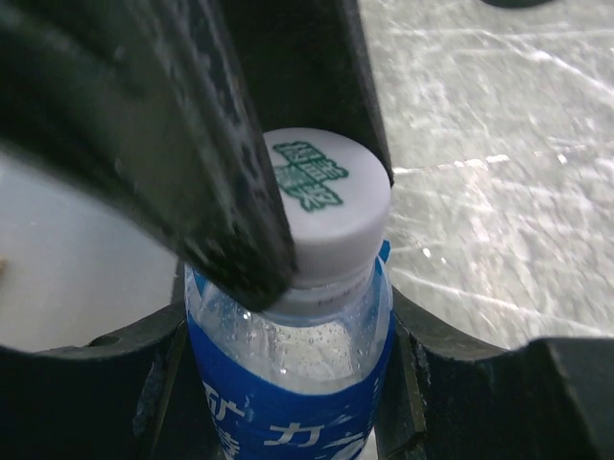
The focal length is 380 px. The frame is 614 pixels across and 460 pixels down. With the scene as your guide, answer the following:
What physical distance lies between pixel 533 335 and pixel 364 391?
0.825 ft

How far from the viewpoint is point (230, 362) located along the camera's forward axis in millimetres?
76

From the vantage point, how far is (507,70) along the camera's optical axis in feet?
1.231

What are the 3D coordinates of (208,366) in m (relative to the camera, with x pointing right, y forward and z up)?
(-0.023, 0.081, -0.030)

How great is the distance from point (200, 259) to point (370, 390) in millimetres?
51

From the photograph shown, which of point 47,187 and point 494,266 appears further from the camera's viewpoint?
point 47,187

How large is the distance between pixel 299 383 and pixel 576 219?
0.313m

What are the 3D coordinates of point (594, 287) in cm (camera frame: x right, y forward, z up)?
(20.9, 27.8, -4.5)

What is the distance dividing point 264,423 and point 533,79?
1.332 feet

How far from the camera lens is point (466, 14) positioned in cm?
42.0

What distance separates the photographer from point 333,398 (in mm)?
77

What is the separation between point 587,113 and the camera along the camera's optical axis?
0.333 m

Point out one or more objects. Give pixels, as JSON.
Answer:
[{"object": "small clear bottle", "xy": [289, 384]}]

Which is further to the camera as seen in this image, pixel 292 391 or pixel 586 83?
pixel 586 83

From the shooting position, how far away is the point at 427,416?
0.190ft

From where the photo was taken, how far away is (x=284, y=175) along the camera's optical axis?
0.210 feet

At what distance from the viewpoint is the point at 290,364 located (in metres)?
0.075

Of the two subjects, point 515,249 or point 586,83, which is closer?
point 515,249
